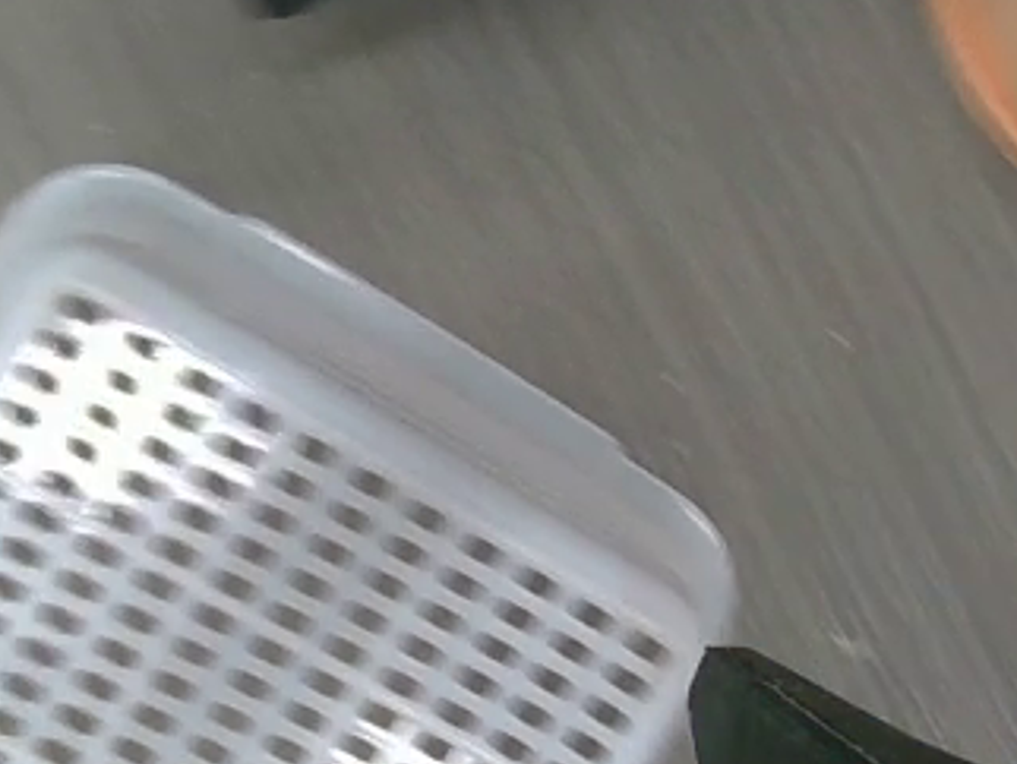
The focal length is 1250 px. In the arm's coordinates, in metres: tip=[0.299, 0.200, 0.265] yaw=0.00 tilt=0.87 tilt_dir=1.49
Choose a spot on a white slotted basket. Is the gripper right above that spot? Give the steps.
White slotted basket: pixel (339, 620)
Going straight down, the gripper lands at: (272, 570)
Gap right in the picture ≈ 0.022 m
Gap up in the picture ≈ -0.017 m
Picture right, in the arm's axes = (cos(yaw), sin(yaw)) = (cos(0.00), sin(0.00)) = (1.000, 0.000)
Picture up, in the arm's axes = (-sin(yaw), cos(yaw)) = (0.000, 1.000)
Move = gap right * picture right + gap up * picture up = 0.022 * (1.000, 0.000) + (-0.017) * (0.000, 1.000) = (0.022, -0.017) m
New position = tip + move = (0.299, 0.200) + (0.022, -0.017) = (0.321, 0.183) m
Distance to move = sqrt(0.022^2 + (-0.017)^2) = 0.028 m
Lined up (within 0.02 m)? 0.028 >= 0.02, so no
